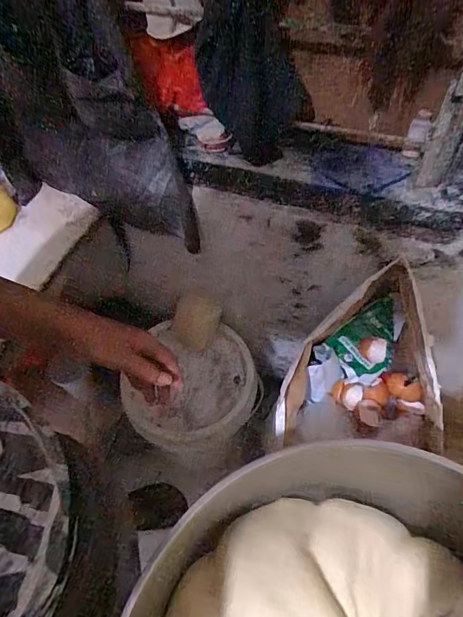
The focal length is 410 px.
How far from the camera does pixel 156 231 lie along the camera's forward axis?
81.0cm

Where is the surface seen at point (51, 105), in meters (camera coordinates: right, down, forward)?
(-0.278, -0.313, 0.632)

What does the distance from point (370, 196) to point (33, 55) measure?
1.736 ft

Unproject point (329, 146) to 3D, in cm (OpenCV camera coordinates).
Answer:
(16.2, -26.8, 67.7)

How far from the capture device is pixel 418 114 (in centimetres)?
60.5

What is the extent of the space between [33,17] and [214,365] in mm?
699

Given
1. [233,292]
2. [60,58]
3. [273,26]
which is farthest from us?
[233,292]

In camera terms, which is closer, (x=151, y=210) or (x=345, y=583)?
(x=345, y=583)

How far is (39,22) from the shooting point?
54.1 cm

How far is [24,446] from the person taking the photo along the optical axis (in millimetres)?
317

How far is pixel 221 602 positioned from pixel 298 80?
0.69m

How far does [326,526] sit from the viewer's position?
554 millimetres

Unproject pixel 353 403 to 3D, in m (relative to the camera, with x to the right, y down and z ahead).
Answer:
(0.193, 0.150, 0.650)

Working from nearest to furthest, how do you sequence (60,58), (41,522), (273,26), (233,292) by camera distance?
(41,522)
(273,26)
(60,58)
(233,292)

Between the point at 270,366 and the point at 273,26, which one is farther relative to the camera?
the point at 270,366

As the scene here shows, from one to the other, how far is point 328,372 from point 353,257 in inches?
8.46

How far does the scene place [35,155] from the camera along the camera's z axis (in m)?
0.71

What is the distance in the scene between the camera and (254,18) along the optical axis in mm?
482

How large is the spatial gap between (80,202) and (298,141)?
1.346 ft

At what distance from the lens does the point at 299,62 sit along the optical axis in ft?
1.78

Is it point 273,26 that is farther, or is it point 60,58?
point 60,58

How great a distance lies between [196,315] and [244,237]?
0.24 m

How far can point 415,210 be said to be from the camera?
629mm
